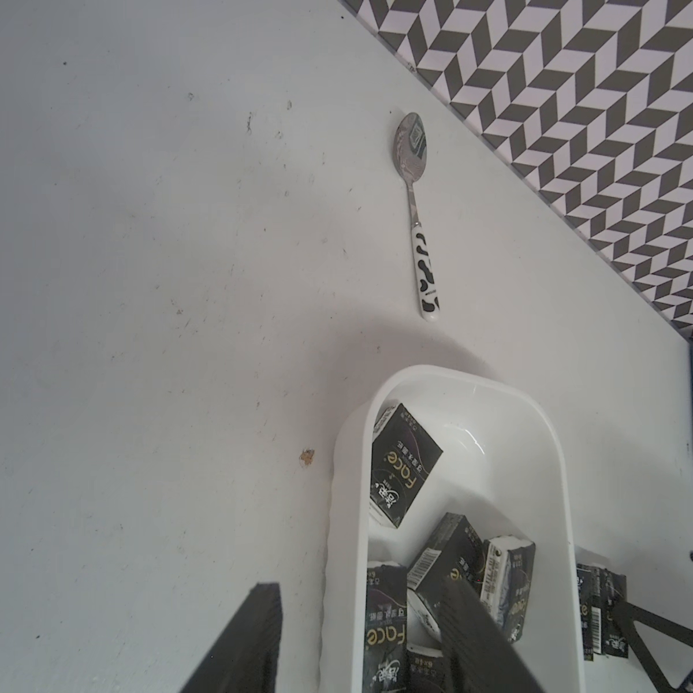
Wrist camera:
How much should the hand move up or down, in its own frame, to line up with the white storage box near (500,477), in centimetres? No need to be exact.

13cm down.

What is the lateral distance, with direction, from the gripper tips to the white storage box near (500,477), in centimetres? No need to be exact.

14cm right.

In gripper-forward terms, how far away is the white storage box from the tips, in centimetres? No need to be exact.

18cm.

